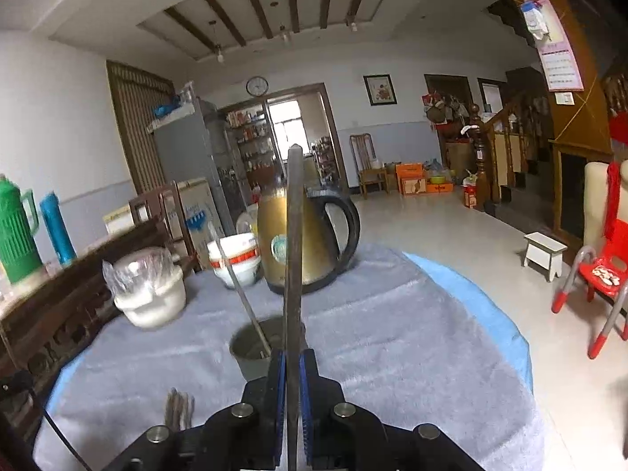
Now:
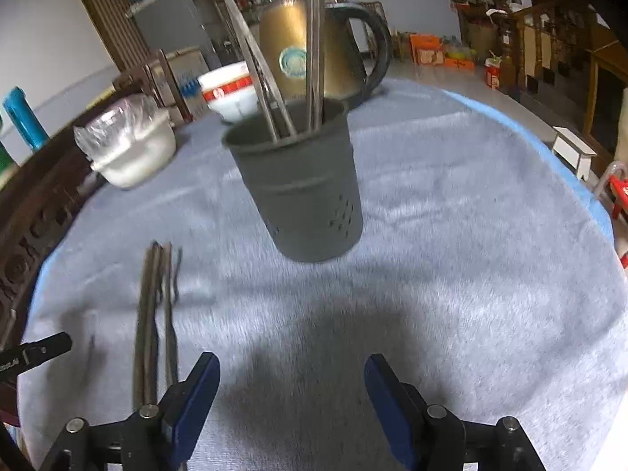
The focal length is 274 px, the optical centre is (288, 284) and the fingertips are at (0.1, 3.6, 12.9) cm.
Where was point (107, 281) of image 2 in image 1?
[131, 407]
